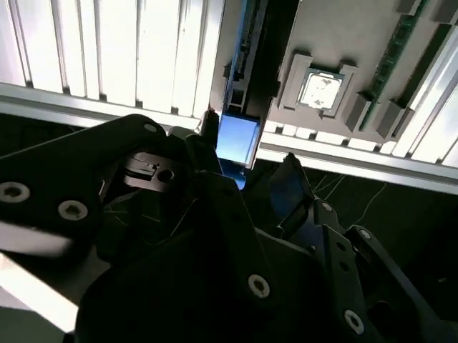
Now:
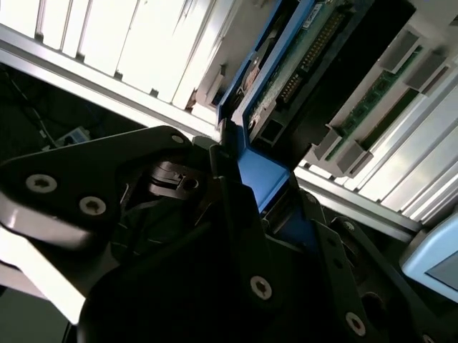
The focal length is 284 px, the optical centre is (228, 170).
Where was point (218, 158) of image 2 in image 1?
moved
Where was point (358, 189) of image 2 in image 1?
[411, 153]
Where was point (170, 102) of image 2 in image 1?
[191, 115]
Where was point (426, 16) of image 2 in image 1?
out of view
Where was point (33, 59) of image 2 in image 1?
[66, 110]
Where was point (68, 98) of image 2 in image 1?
hidden
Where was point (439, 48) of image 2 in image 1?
out of view
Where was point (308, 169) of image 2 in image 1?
[347, 146]
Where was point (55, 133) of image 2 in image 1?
hidden
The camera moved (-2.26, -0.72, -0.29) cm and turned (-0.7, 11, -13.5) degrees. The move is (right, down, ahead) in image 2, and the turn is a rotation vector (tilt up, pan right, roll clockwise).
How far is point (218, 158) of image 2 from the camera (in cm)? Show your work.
Match in image 1: it moved, so can't triangulate
Estimated depth ≈ 11.3 cm
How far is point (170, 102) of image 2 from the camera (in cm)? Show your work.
Match in image 1: (191, 115)
Lens distortion: small
Without the rotation = (191, 115) rotated by (0.7, -11, 13.5) degrees = (149, 95)
Disparity in x = 149 − 170 = -21 px
Pixels from centre = 149 − 228 = -79 px
Depth = (focal length × move right − pixels from centre × move ahead) ÷ disparity = (284 × (-2.26) − (-79) × (-0.29)) ÷ (-21) = (-641.84 − 22.91) ÷ (-21) = -664.75 ÷ (-21) = 31.7 cm
